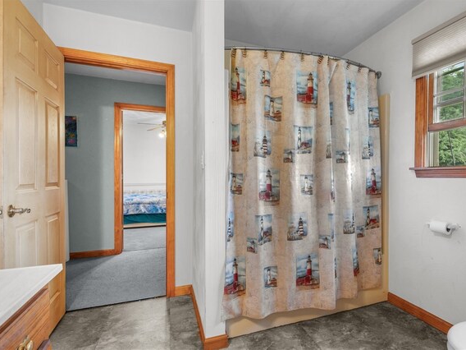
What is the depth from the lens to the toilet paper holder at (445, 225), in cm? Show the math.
Opposite edges: (427, 225), (460, 226)
Physical size parallel to the image plane ≈ 23.4 cm
Size in the image = sqrt((460 - 427)^2 + (226 - 225)^2) = 33 px
Focal length ≈ 260 px
Distance = focal length * physical size / size in the image = 260 * 23.4 / 33 = 184.4 cm
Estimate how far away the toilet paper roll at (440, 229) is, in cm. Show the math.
Opposite edges: (427, 223), (457, 228)
Physical size parallel to the image plane ≈ 21.5 cm
Size in the image = sqrt((457 - 427)^2 + (228 - 223)^2) = 30 px
Distance = focal length * physical size / size in the image = 260 * 21.5 / 30 = 186.3 cm
